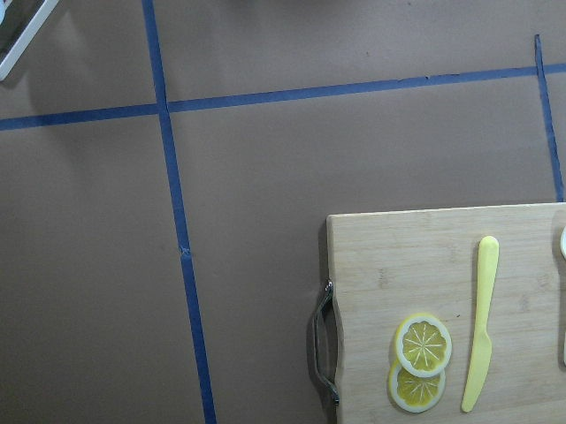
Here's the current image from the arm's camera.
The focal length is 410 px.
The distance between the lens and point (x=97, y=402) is 363 mm.
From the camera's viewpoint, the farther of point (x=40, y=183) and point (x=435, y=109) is point (x=435, y=109).
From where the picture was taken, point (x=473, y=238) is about 412 mm away.
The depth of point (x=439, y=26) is 427 mm.
